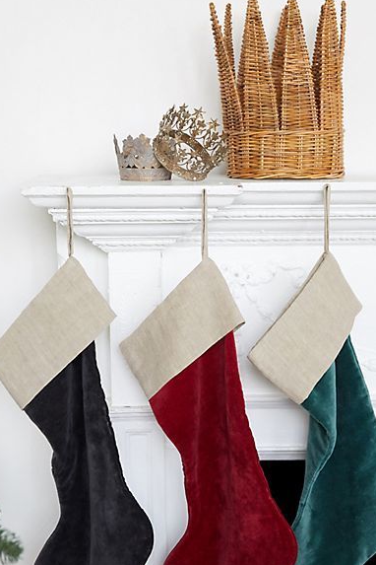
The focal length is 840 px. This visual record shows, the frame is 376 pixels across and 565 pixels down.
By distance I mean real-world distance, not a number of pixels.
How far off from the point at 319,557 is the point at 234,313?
404 millimetres

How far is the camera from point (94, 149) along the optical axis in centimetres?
136

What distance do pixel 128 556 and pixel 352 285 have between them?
20.0 inches

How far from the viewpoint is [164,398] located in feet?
3.82

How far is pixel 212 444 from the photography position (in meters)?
1.18

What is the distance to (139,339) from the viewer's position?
3.86 ft

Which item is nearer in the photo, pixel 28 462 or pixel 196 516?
pixel 196 516

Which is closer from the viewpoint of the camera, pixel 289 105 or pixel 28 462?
pixel 289 105

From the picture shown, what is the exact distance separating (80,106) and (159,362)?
454mm

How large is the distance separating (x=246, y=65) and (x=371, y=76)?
0.28 meters

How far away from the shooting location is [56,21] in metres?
1.34

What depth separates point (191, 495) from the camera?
46.4 inches

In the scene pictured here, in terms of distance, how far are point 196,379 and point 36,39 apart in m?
0.60

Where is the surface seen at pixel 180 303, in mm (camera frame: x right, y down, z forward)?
(-10, 28, 1139)

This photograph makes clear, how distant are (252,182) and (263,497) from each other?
0.43m

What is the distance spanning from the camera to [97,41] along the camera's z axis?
1.34 m

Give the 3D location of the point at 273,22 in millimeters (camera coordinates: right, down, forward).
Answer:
(132, -404, 1323)

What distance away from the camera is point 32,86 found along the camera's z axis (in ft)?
4.42

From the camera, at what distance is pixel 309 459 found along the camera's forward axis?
1219 millimetres

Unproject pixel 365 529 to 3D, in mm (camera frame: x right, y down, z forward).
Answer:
(257, 358, 1206)

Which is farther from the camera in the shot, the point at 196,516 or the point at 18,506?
the point at 18,506
